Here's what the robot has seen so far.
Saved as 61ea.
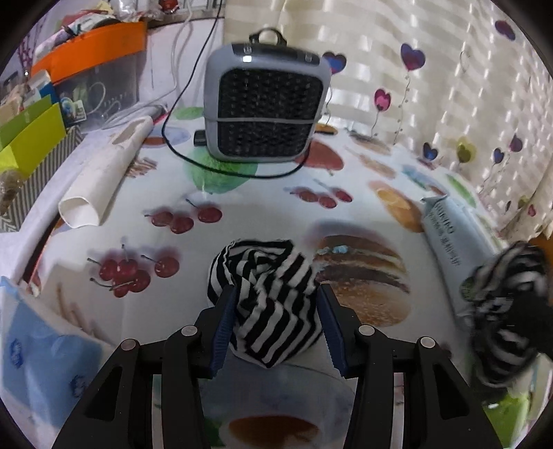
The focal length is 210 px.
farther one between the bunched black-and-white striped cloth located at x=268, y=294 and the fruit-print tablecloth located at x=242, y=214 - the fruit-print tablecloth
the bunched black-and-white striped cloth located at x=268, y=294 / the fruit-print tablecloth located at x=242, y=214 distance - 8.8 cm
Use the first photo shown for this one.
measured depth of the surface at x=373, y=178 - 26.0 cm
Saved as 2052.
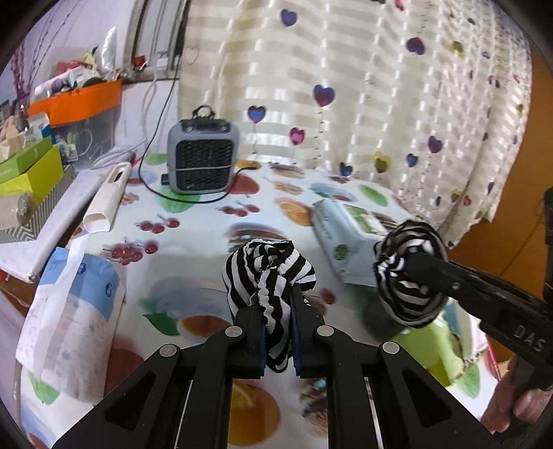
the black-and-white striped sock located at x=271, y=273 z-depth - 11.2 cm
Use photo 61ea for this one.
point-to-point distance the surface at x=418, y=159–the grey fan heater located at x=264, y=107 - 37.6 cm
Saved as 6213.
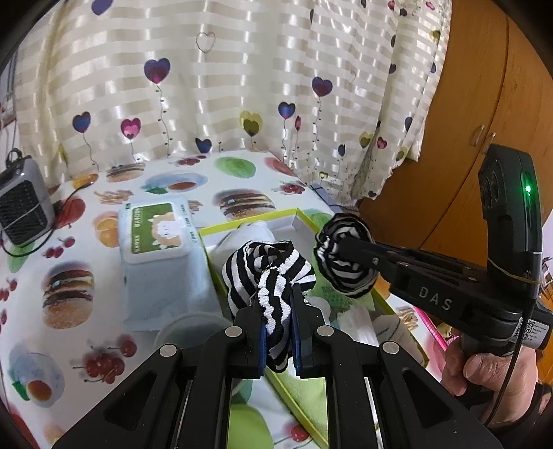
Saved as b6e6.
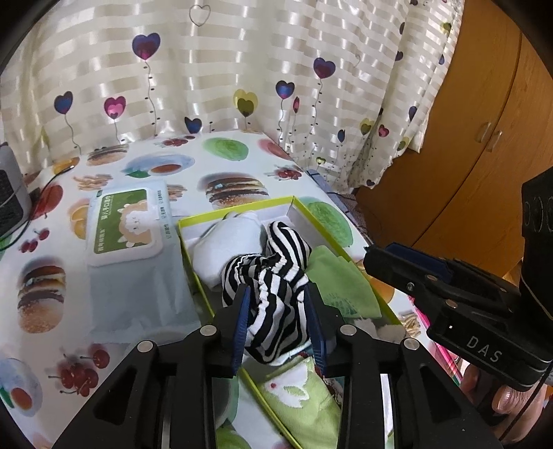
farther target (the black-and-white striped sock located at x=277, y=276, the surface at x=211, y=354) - the black-and-white striped sock located at x=277, y=276
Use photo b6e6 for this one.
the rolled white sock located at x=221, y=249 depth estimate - 17.4 cm
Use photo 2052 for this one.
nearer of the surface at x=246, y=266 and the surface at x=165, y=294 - the surface at x=246, y=266
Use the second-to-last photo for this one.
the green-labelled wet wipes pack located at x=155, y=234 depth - 17.7 cm
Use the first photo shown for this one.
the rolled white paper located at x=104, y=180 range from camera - 14.4 cm
